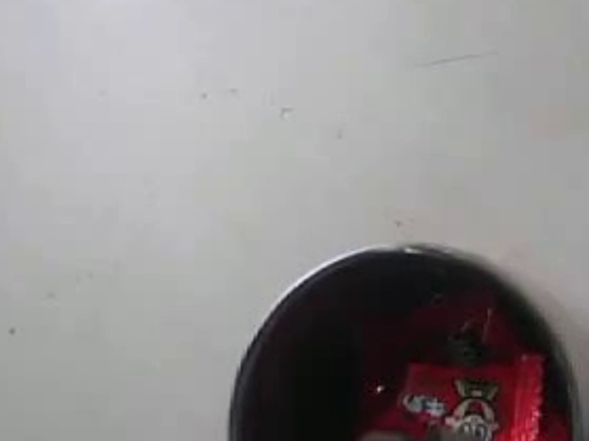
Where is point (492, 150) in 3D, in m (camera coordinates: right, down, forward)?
(0.051, -0.018, 0.267)

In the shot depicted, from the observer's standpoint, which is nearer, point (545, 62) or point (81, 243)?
point (545, 62)

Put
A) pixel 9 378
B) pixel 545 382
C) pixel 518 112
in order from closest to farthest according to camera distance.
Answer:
1. pixel 545 382
2. pixel 518 112
3. pixel 9 378

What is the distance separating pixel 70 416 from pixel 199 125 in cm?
8.6

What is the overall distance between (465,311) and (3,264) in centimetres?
14.1

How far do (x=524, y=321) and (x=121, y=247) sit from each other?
0.122 metres

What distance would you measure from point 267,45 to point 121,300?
8.1 centimetres

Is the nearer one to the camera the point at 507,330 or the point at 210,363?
the point at 507,330

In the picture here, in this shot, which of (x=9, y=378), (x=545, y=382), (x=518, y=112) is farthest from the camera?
(x=9, y=378)

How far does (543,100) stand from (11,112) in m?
0.152

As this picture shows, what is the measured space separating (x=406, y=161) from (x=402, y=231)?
0.019 meters

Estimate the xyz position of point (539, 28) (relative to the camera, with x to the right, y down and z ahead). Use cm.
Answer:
(6.4, -5.1, 26.8)

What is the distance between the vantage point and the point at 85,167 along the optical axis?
0.992 ft

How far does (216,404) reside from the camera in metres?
0.278

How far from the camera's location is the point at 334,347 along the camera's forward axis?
0.735 ft

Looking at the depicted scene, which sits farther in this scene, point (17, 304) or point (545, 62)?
point (17, 304)

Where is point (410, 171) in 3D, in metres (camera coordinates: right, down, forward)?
(0.030, -0.013, 0.273)

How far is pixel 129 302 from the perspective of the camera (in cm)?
29.1

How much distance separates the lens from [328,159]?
28.0 centimetres

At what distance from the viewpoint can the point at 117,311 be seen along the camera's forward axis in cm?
29.1

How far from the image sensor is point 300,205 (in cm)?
28.0

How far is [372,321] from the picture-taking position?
231 mm

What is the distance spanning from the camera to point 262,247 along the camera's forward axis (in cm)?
28.2
